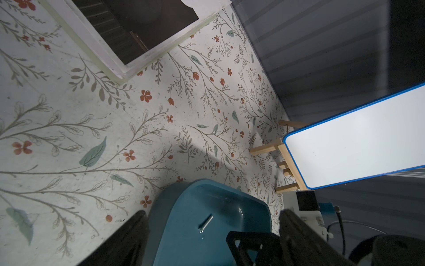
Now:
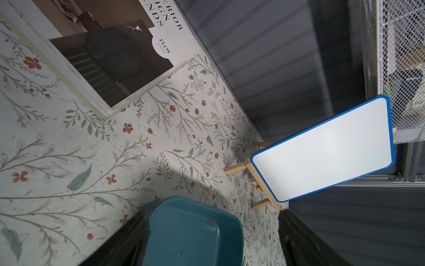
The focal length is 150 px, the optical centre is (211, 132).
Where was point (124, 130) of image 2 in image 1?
[142, 98]
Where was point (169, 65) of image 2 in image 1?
[194, 17]
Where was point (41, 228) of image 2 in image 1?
[54, 208]
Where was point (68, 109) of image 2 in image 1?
[73, 67]
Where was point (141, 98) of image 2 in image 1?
[160, 61]
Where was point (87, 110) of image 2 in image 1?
[98, 71]
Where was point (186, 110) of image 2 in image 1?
[211, 79]
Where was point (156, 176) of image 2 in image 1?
[179, 154]
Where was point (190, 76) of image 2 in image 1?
[216, 38]
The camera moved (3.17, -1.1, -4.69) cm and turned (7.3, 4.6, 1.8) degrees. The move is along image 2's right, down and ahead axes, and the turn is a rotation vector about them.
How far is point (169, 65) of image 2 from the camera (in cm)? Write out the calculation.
Match in image 1: (194, 17)
Lens distortion: small, but non-square pixels can throw off triangulation
Depth ~ 28.9 cm
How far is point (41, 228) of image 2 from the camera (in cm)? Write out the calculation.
Match in image 1: (54, 208)
Lens distortion: small, but non-square pixels can throw off triangulation
Depth ~ 16.5 cm
